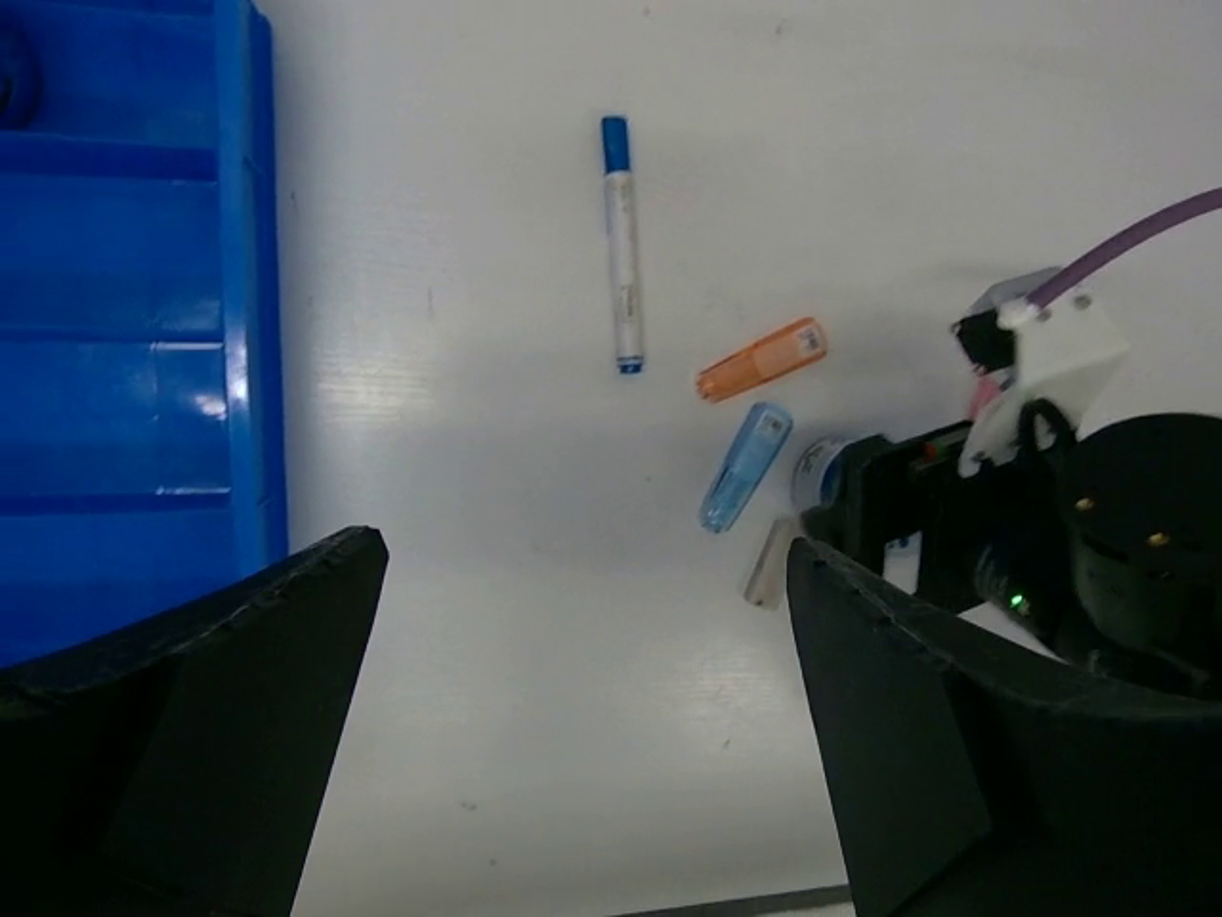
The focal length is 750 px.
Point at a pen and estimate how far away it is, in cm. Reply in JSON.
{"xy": [621, 201], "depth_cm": 42.6}
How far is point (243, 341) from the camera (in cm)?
32.0
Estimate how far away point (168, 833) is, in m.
0.081
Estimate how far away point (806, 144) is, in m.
0.454
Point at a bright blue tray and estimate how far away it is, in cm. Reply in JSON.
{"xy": [142, 409], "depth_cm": 38.8}
